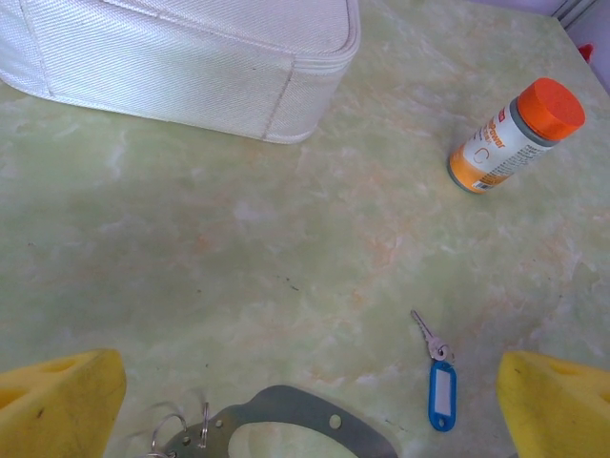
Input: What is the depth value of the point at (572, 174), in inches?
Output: I'd estimate 18.1 in.
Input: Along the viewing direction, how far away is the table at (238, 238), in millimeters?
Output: Estimated at 274 mm.
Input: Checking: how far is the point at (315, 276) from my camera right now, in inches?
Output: Maybe 11.1 in.
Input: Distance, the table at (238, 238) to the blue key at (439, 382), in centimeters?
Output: I'd say 18.4 cm.
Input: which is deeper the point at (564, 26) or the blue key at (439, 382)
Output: Looks like the point at (564, 26).
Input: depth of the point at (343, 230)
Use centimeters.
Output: 30.9 cm or so.
